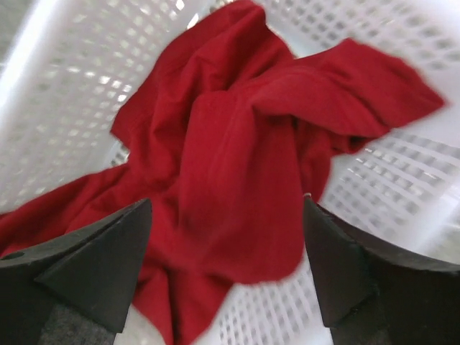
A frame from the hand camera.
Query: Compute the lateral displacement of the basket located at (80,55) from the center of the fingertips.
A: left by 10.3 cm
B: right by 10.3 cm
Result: A
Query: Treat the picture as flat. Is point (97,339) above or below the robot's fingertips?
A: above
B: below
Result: B
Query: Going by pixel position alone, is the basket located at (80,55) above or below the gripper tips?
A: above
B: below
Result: A
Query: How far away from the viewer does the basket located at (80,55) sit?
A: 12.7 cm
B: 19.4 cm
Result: B
